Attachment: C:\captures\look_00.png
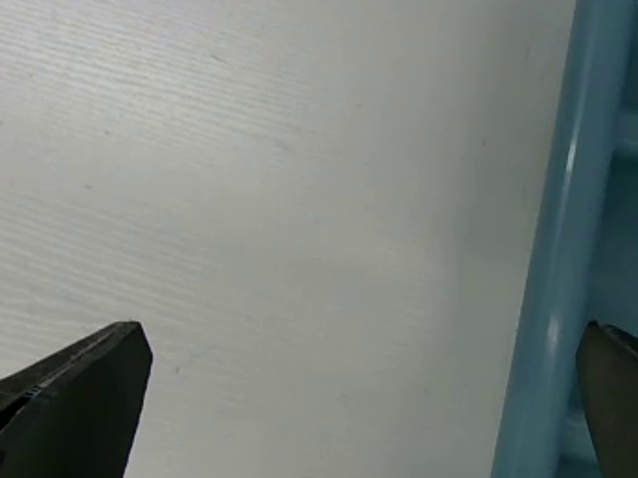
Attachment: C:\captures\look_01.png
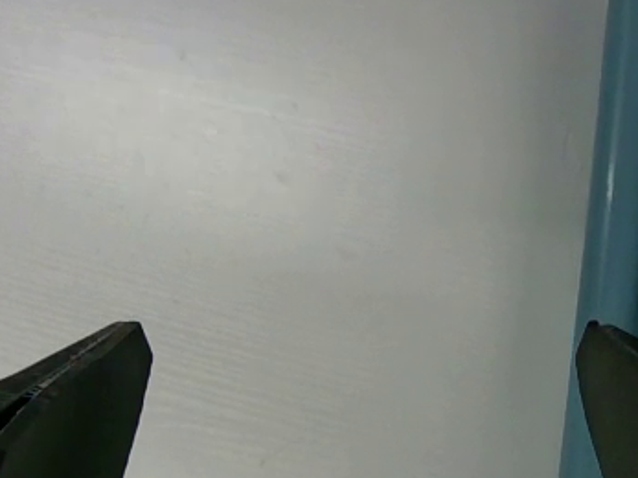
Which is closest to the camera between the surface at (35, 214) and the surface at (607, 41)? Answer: the surface at (607, 41)
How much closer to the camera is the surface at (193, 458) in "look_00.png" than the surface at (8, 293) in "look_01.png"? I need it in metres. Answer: 0.058 m
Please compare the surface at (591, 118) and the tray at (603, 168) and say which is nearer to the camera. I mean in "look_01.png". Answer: the tray at (603, 168)
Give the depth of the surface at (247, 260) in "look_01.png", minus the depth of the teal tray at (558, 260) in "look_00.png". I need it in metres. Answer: 0.134 m
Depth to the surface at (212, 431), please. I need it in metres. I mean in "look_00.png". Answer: 0.321 m
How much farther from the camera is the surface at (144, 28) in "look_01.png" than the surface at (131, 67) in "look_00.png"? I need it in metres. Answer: 0.056 m
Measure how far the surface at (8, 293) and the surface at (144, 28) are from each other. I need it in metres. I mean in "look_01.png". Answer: 0.155 m
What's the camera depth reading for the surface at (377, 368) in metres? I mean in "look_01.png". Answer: 0.353 m
